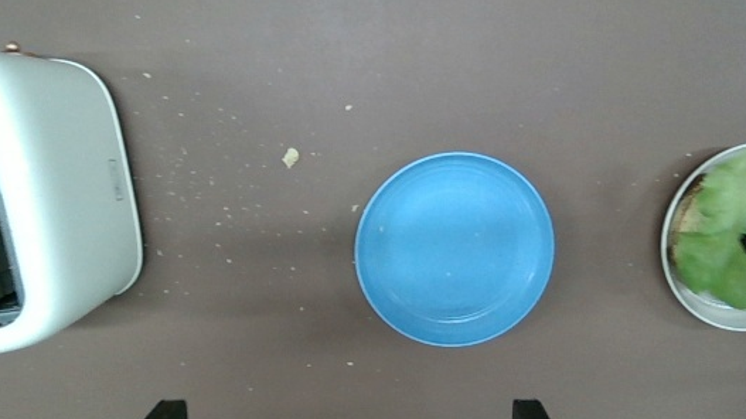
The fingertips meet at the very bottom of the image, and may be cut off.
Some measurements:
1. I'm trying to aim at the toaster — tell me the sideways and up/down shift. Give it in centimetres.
24.1 to the left; 2.9 up
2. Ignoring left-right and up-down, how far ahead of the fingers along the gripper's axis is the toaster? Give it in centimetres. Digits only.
22.6
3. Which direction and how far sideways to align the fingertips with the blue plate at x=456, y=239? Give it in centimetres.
8.1 to the right
